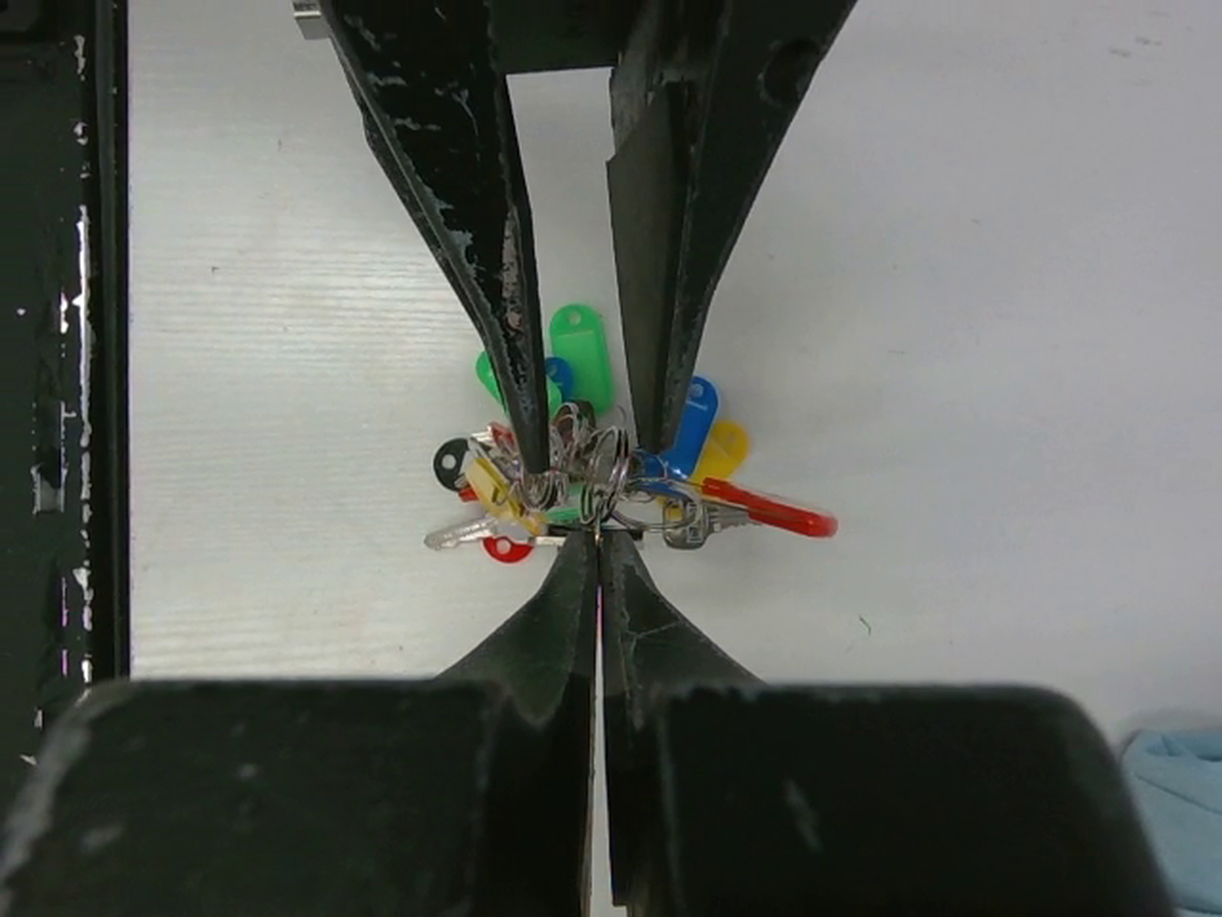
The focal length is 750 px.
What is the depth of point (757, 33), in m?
0.090
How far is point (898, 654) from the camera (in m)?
0.327
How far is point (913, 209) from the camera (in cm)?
33.4
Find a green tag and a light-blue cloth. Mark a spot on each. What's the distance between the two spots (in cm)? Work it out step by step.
Green tag: pixel (579, 342), depth ≈ 30.8 cm
Light-blue cloth: pixel (1173, 768), depth ≈ 30.9 cm
Gap in the image plane ≈ 30.5 cm
Depth gap = 30.9 − 30.8 = 0.1 cm
Total distance = √(gap in the image plane² + depth gap²) = √(30.5² + 0.1²) = 30.5 cm
